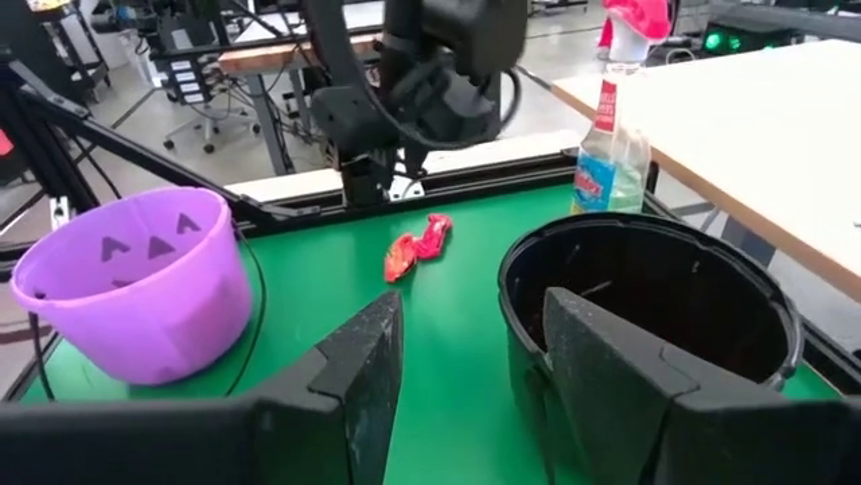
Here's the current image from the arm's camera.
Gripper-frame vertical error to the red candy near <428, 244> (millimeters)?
down by 141 mm
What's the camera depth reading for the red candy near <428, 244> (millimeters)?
543 mm
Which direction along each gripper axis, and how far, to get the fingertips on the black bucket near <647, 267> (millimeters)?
right by 168 mm / down by 91 mm / forward by 232 mm
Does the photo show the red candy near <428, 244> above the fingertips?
yes
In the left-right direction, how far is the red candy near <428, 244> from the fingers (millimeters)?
left by 13 mm
